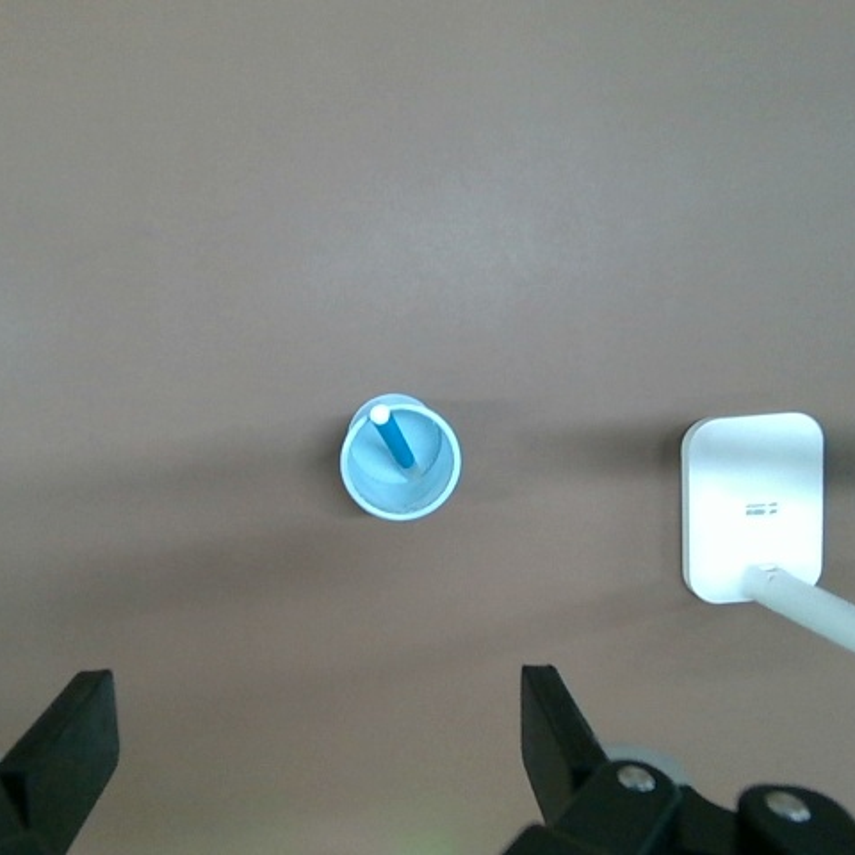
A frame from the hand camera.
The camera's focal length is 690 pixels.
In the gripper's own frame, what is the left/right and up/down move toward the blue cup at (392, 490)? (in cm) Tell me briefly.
Move 4 centimeters right and 4 centimeters down.
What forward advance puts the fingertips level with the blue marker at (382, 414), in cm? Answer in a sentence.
The forward distance from the fingertips along the approach axis to the blue marker at (382, 414) is 33 centimeters.
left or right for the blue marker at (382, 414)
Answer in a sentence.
Compared with the jaws, the blue marker at (382, 414) is off to the right.
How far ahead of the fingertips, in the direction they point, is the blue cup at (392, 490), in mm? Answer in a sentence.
The forward distance from the fingertips along the approach axis to the blue cup at (392, 490) is 413 millimeters.
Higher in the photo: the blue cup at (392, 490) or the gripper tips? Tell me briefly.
In the photo, the blue cup at (392, 490) appears higher than the gripper tips.
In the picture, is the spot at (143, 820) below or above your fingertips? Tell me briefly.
The spot at (143, 820) appears below the fingertips in the picture.
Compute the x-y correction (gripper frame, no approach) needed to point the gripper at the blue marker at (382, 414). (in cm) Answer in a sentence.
It's 3 centimeters right and 3 centimeters up in the gripper's frame.
